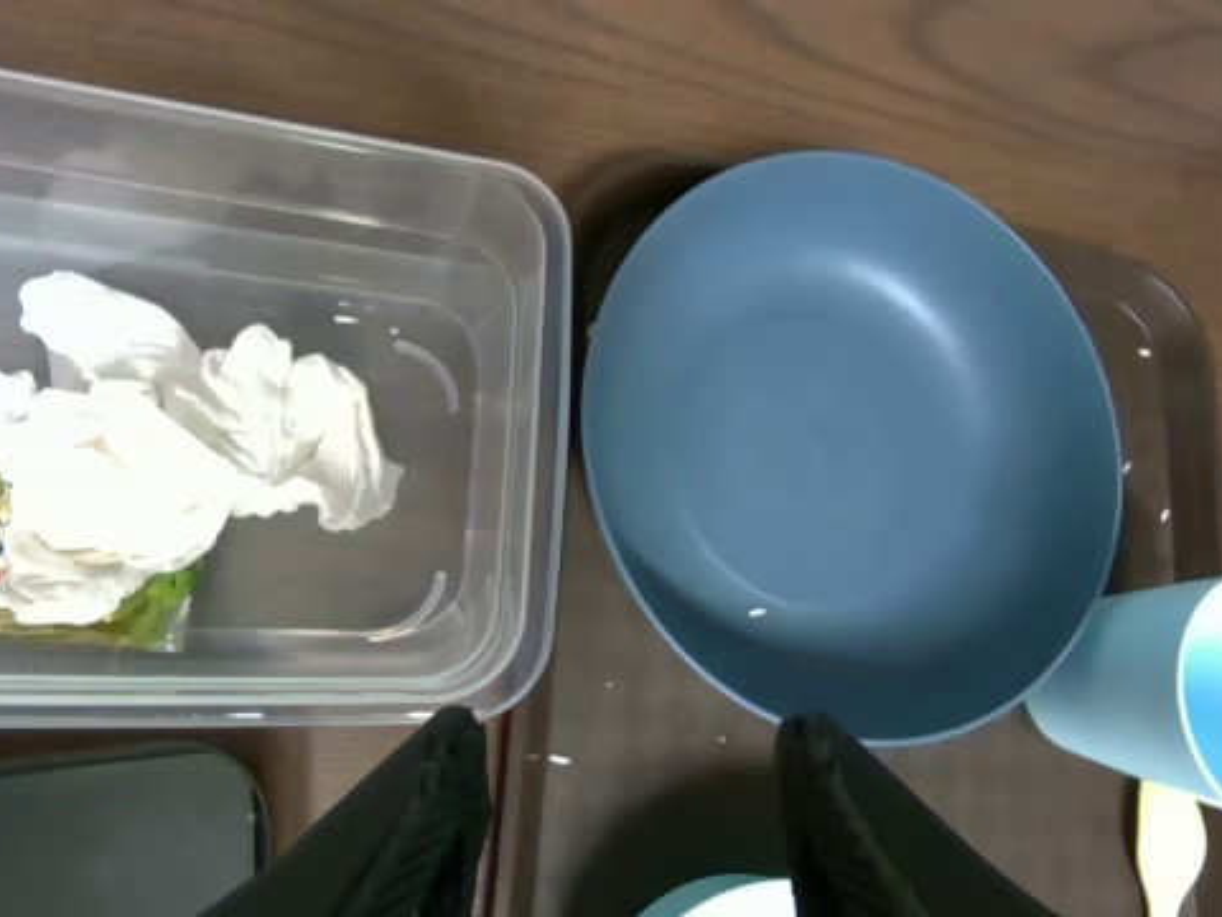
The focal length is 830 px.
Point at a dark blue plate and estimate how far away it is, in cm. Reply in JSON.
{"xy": [854, 447], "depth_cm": 32.5}
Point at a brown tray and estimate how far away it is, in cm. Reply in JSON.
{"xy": [637, 793], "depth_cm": 28.2}
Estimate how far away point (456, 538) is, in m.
0.279
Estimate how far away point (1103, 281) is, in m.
0.372
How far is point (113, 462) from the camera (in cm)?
20.2
